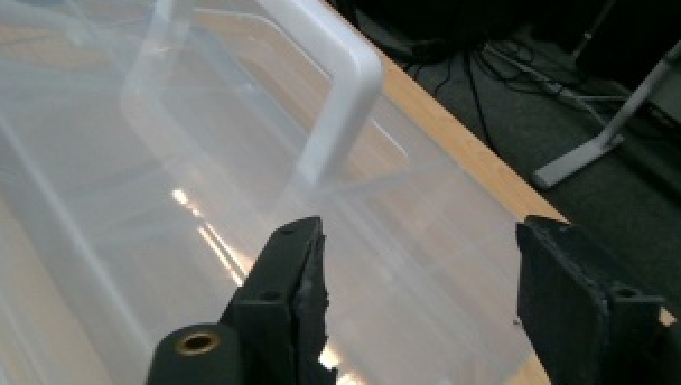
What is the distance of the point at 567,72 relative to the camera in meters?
1.957

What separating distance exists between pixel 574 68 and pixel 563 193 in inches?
29.90

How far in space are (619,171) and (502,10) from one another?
0.739 m

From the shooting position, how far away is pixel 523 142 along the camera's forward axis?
1624mm

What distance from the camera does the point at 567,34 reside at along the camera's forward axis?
201.4cm

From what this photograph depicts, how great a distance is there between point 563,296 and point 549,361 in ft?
0.048

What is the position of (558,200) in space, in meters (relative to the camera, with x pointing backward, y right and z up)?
(-1.488, 0.692, -0.024)

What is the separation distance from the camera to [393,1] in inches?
68.25

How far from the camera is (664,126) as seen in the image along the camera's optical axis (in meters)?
1.841

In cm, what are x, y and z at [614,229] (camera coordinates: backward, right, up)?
(-145.4, 86.2, -11.5)

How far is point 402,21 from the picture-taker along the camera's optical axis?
1760 millimetres

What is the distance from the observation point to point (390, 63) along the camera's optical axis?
60.4 centimetres

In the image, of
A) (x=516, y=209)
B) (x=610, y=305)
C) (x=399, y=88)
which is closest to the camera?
(x=610, y=305)

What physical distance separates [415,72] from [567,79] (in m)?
0.673

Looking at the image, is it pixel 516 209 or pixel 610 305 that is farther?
pixel 516 209

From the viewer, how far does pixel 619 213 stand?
1.502m

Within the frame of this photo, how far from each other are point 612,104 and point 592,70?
21.2 centimetres

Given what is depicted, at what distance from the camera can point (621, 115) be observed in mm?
1541

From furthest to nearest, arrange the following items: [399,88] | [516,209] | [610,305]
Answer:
[399,88]
[516,209]
[610,305]

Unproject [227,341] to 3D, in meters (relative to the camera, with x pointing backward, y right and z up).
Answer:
(-0.067, -0.015, -0.020)

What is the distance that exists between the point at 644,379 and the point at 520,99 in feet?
6.103
